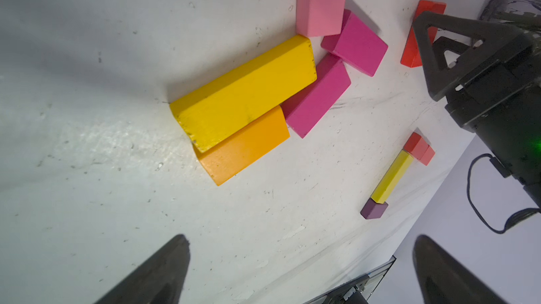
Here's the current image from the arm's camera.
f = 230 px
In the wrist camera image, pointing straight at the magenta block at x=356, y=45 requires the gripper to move up.
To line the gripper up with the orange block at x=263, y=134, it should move 2.8 centimeters to the left and 1.0 centimeters up.
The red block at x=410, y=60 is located 20.4 centimeters from the end effector's fingertips.
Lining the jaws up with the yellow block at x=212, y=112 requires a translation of 5.1 centimeters to the left and 3.5 centimeters up.
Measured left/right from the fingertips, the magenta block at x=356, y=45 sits 4.0 centimeters to the right.
